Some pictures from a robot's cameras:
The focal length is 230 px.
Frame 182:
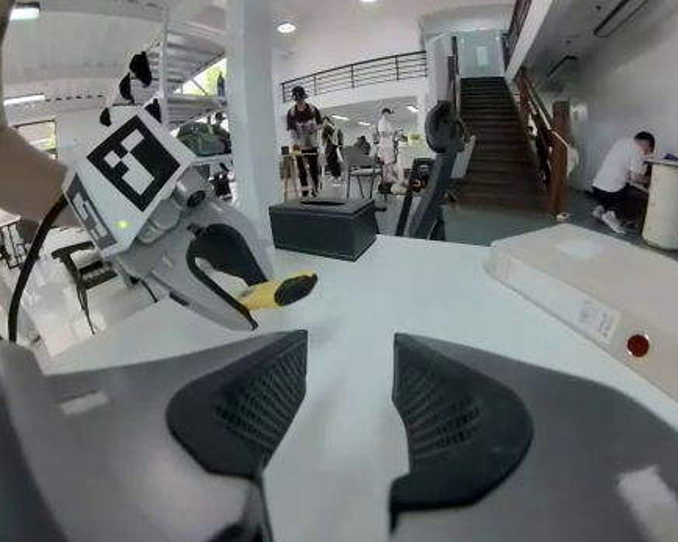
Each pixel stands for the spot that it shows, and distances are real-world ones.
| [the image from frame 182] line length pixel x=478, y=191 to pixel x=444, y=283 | 3.13 m |
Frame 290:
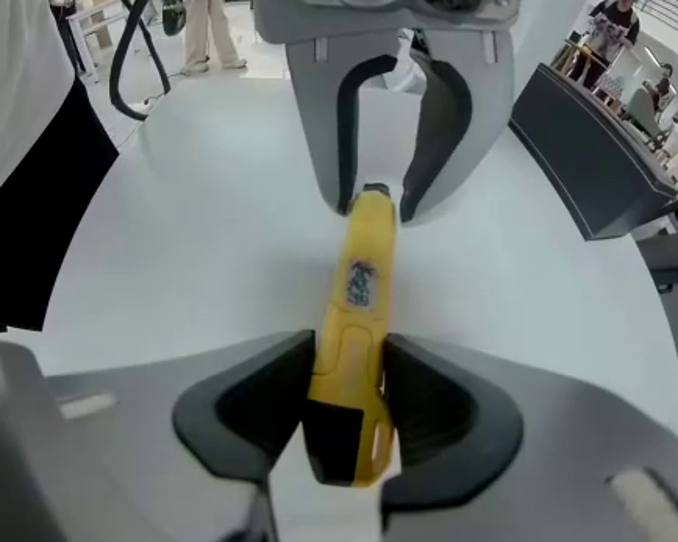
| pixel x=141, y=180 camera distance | 0.15 m |
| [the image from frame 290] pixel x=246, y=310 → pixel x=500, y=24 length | 0.18 m |
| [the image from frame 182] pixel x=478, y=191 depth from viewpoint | 2.73 m |
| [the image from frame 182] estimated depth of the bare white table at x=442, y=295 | 0.32 m |
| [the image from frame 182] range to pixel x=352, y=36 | 4.53 m |
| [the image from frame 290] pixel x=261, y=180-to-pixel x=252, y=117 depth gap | 0.03 m |
